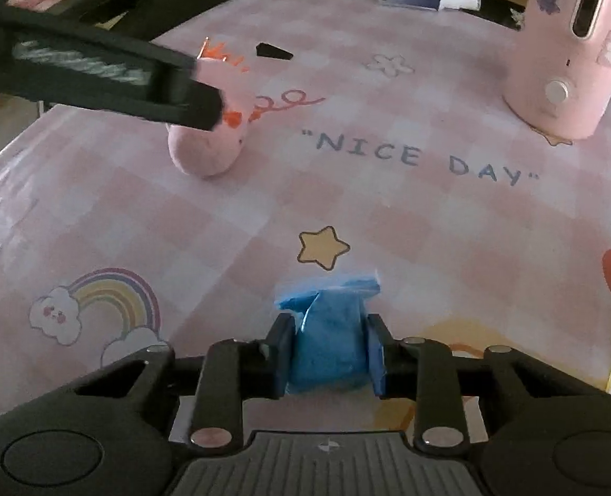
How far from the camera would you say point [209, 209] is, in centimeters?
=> Around 21.6 centimeters
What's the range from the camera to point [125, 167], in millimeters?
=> Around 240 millimeters
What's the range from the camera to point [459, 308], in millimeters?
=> Around 174 millimeters
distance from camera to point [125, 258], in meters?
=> Around 0.199 meters
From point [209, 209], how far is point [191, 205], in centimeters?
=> Around 1.1 centimeters
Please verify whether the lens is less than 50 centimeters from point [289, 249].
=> Yes
